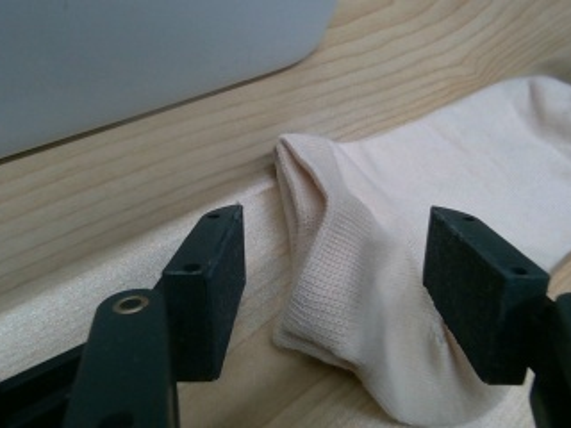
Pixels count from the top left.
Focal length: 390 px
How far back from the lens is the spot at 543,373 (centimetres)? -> 6.3 centimetres
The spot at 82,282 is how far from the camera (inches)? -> 4.2 inches
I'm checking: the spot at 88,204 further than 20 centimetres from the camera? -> no
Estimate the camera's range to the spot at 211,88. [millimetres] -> 146 millimetres
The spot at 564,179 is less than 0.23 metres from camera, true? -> yes
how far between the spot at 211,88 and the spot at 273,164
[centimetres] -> 3.8 centimetres
